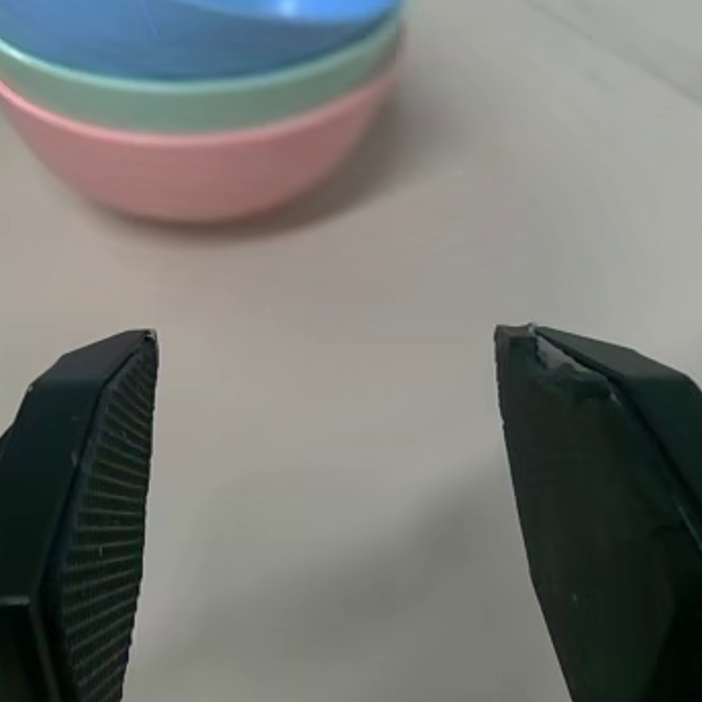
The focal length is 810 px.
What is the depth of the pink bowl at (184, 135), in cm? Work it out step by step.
True span ≈ 9.4 cm
Edge pixels: (15, 127), (355, 144)
Span in pixels = √((355 − 15)² + (144 − 127)²) = 340 px
Distance from the camera = focal length × true span ÷ span in pixels = 810 × 9.4 ÷ 340 = 22.4 cm
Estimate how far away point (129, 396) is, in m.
0.083
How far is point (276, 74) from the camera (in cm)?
19.2
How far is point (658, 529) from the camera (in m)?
0.062
